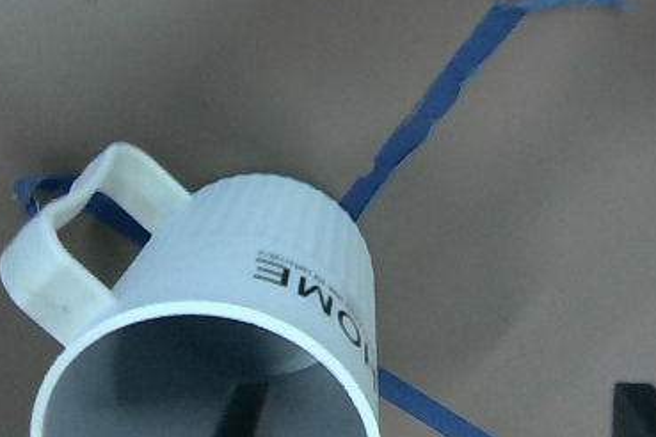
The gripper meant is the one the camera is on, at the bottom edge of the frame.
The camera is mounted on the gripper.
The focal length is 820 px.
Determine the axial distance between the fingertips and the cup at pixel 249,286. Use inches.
2.3
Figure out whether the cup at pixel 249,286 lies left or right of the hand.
left
